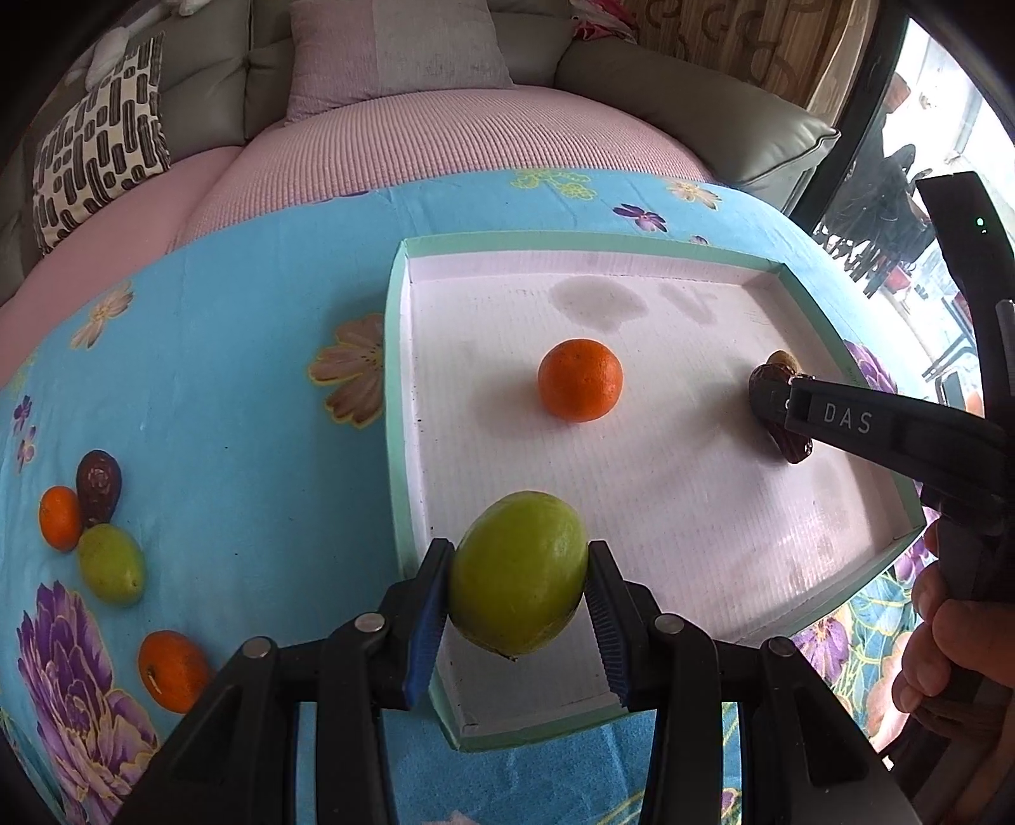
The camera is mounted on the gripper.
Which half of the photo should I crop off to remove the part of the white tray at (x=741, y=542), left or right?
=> Right.
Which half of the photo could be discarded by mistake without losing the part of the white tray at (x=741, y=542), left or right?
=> Left.
